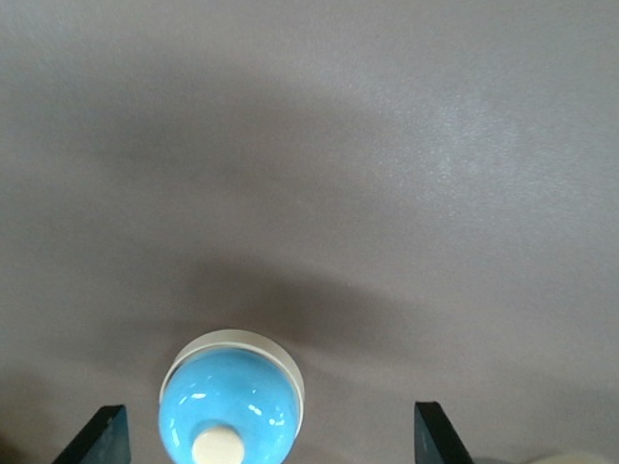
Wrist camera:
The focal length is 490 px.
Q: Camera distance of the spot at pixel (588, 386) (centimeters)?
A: 21.5 cm
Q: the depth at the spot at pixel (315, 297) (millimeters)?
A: 212 mm
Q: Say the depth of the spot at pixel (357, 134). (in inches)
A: 7.8 in
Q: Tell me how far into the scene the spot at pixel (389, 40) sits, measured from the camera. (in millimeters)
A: 189 mm
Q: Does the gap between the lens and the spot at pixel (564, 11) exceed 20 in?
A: no
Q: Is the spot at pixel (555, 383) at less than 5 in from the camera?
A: no
